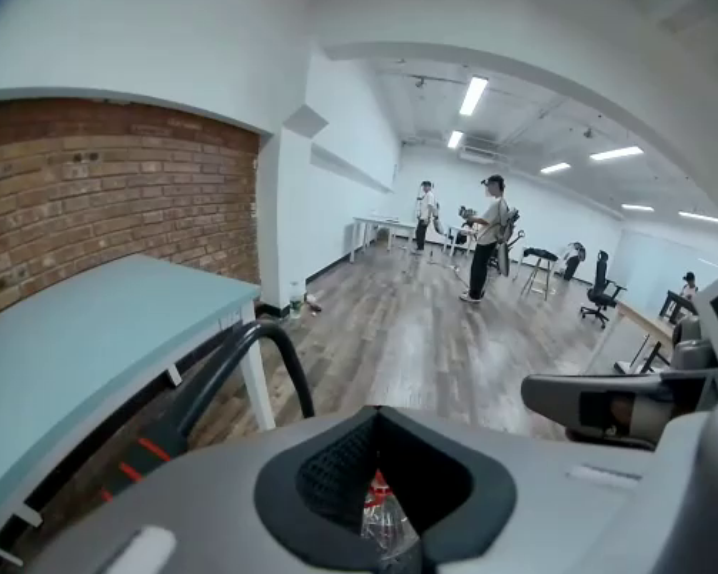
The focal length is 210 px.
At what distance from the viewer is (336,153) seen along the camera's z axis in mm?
2175

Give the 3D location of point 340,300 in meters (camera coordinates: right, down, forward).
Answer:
(-0.189, 0.137, 2.164)

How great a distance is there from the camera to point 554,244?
4.641 metres

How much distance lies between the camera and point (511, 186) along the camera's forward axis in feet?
15.538

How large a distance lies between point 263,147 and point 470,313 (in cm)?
245.8

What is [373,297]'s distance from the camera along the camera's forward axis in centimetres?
230.6

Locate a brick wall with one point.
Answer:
[47, 207]

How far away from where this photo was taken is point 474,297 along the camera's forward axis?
2470mm

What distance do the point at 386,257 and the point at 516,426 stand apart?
3.436 metres

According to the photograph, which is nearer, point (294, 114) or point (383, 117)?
point (294, 114)

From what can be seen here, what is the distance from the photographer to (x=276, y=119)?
1.205 m

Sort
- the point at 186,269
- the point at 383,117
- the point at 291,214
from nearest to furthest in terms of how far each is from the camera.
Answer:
1. the point at 186,269
2. the point at 291,214
3. the point at 383,117

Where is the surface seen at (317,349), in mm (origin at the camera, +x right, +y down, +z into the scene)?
(-290, 427, 1435)

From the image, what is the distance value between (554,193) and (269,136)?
683.2 cm

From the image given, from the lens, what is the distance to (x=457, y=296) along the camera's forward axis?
263.7 cm

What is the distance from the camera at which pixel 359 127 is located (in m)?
2.595

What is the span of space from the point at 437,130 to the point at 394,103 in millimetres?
1815

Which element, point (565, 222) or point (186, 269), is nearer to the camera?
point (186, 269)
